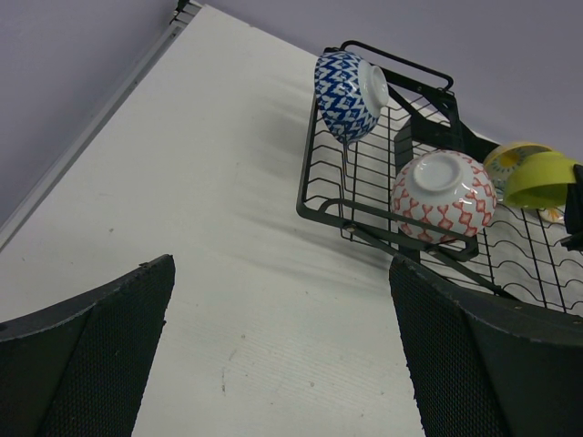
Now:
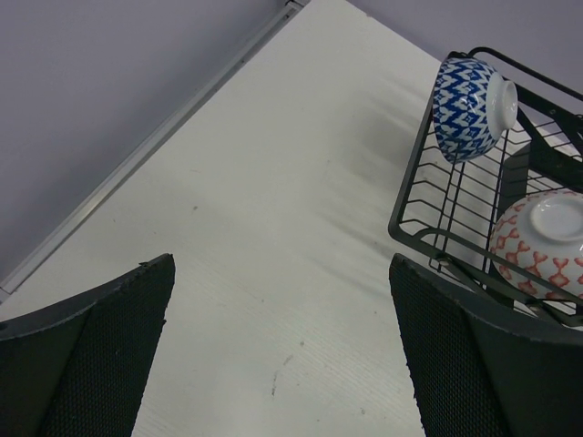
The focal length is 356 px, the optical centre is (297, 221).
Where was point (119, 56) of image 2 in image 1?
out of view
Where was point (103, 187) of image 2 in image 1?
[4, 228]
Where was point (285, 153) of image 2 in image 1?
[194, 162]
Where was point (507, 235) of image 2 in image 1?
[400, 196]
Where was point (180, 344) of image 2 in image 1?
hidden
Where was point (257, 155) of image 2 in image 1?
[166, 169]
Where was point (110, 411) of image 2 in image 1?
on the gripper
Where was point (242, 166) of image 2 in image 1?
[153, 181]
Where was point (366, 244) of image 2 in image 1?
[287, 232]
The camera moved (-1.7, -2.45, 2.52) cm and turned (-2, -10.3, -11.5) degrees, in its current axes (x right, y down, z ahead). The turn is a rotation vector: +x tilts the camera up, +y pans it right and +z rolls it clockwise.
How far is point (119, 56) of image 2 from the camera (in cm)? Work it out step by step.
Same point in image 1: out of view, so can't triangulate
Depth by eye ≈ 36.9 cm
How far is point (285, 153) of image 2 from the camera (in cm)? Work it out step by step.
Same point in image 1: (194, 162)
Lens distortion: small
With the camera's turn undone = (194, 162) rotated by (2, 10.3, 11.5) degrees = (274, 139)
Disparity in y = 139 − 153 = -14 px
Pixels from centre = 139 − 221 = -82 px
Depth = (focal length × move down − pixels from centre × move ahead) / disparity = (356 × (-2.45) − (-82) × 2.52) / (-14) = (-872.2 − (-206.64)) / (-14) = -665.56 / (-14) = 47.5 cm
